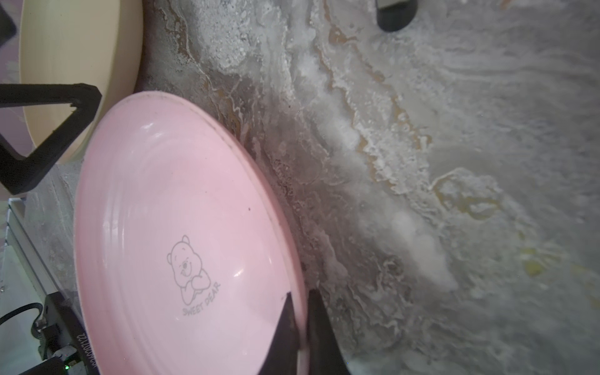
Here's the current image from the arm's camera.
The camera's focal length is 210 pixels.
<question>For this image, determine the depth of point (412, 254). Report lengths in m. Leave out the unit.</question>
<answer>0.09</answer>
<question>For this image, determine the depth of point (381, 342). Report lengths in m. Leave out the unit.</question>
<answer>0.09</answer>
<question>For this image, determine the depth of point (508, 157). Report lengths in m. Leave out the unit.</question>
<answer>0.08</answer>
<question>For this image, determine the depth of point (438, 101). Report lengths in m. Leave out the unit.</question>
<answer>0.08</answer>
